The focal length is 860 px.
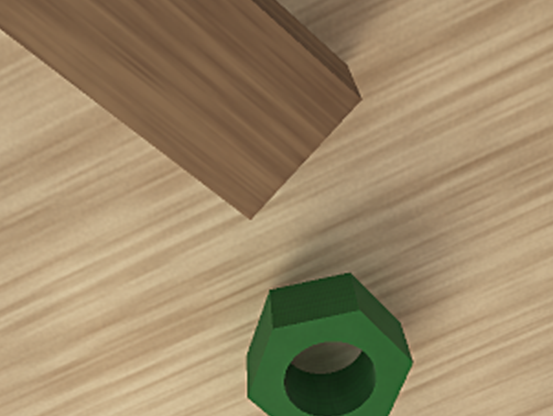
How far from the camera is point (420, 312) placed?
0.522ft

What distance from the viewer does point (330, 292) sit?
15.0 cm

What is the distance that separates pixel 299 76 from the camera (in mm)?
122

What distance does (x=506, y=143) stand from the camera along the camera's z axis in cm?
14.6
